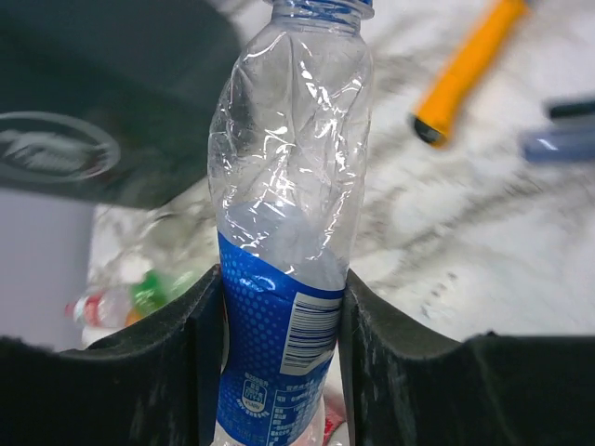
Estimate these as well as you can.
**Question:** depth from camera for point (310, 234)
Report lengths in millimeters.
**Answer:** I'd estimate 118 mm.

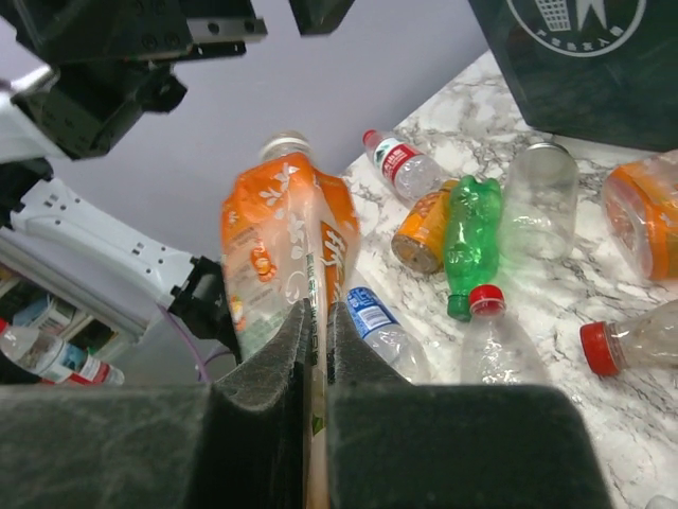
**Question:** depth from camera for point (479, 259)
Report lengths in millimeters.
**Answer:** I'd estimate 418 mm.

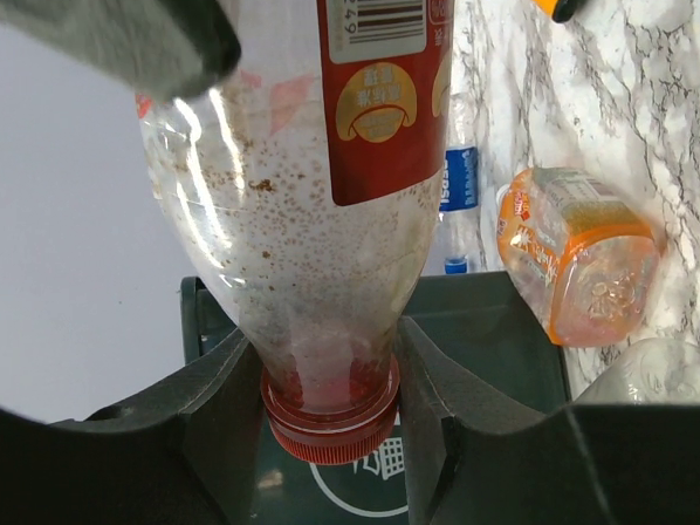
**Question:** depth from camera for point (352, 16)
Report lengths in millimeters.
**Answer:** I'd estimate 63 mm.

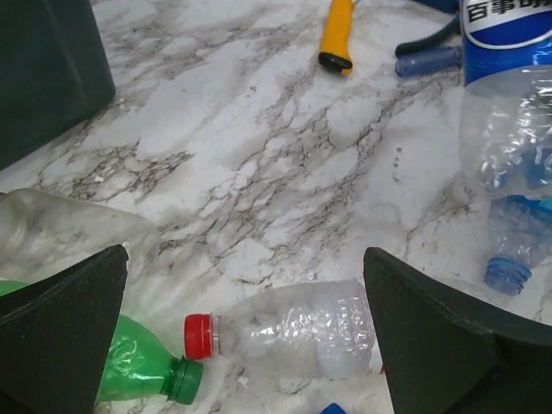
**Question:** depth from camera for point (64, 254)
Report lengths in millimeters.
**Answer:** I'd estimate 335 mm.

